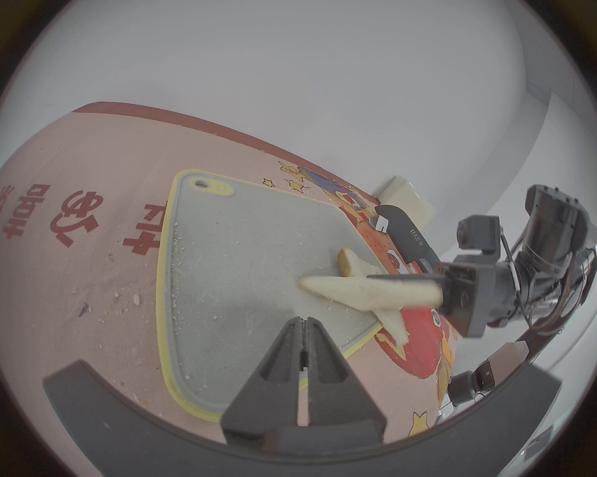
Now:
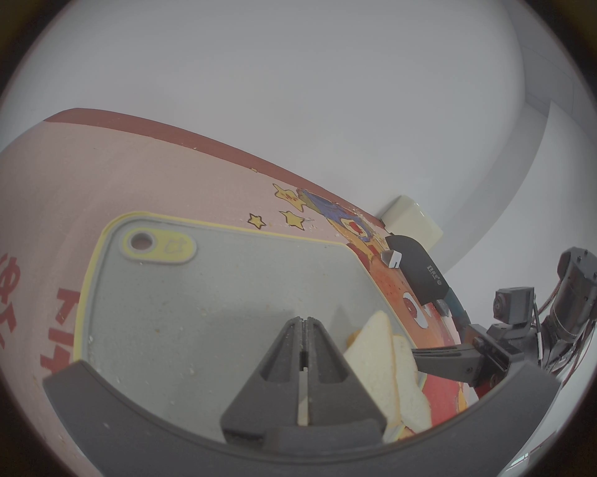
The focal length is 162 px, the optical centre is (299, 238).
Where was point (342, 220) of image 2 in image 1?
[337, 192]
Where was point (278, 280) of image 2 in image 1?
[285, 213]
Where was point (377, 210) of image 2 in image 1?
[373, 190]
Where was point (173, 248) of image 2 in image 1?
[220, 189]
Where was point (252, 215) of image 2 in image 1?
[265, 179]
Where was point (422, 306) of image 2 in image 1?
[406, 262]
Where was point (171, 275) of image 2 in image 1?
[222, 200]
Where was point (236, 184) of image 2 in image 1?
[252, 160]
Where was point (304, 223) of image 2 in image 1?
[303, 188]
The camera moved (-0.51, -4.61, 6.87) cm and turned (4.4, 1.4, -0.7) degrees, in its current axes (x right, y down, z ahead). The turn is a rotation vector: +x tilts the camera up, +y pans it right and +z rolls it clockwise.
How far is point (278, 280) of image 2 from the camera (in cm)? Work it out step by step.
In image 1: (285, 213)
Lens distortion: small
Corrected for the turn = (285, 213) rotated by (-4.4, -1.4, 0.7) degrees = (281, 225)
Parallax in y = 225 − 280 = -55 px
Pixels from centre = 225 − 238 = -13 px
Depth = (focal length × move down − pixels from centre × move ahead) / parallax = (162 × (-4.61) − (-13) × 6.87) / (-55) = (-746.82 − (-89.31)) / (-55) = -657.51 / (-55) = 12.0 cm
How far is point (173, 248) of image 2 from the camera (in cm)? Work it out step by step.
In image 1: (220, 189)
Lens distortion: too large to triangulate
Depth by eye ≈ 8.5 cm
